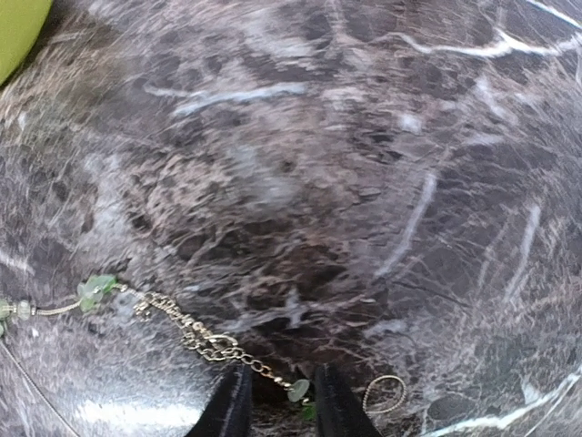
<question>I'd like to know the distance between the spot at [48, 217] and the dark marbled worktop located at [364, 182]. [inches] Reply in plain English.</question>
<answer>Measured point to point, the spot at [48, 217] and the dark marbled worktop located at [364, 182] are 4.8 inches apart.</answer>
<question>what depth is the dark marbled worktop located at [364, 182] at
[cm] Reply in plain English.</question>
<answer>The dark marbled worktop located at [364, 182] appears at a camera distance of 10.1 centimeters.</answer>
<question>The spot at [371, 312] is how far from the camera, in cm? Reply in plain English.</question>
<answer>Relative to the camera, the spot at [371, 312] sits at a depth of 9.7 centimeters.</answer>
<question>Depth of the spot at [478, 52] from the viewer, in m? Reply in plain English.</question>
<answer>The spot at [478, 52] has a depth from the camera of 0.104 meters.</answer>
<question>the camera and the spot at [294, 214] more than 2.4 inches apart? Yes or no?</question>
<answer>Yes.</answer>
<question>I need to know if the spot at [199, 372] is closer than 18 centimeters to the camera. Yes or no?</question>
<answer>Yes.</answer>
